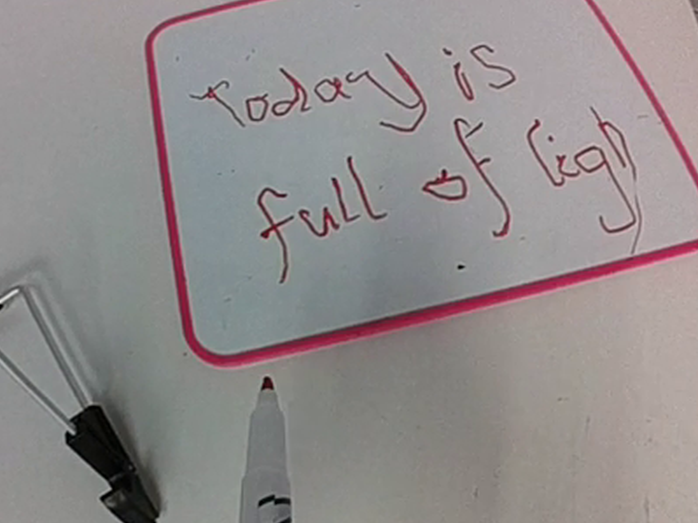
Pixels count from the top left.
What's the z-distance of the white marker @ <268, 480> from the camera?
The camera is separated from the white marker @ <268, 480> by 11.7 cm.

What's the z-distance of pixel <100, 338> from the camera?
The camera is separated from pixel <100, 338> by 33.4 cm.

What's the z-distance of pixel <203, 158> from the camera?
The camera is separated from pixel <203, 158> by 38.1 cm.

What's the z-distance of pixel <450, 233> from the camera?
The camera is separated from pixel <450, 233> by 35.4 cm.

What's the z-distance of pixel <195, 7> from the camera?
The camera is separated from pixel <195, 7> by 44.2 cm.

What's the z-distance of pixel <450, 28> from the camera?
The camera is separated from pixel <450, 28> by 42.2 cm.

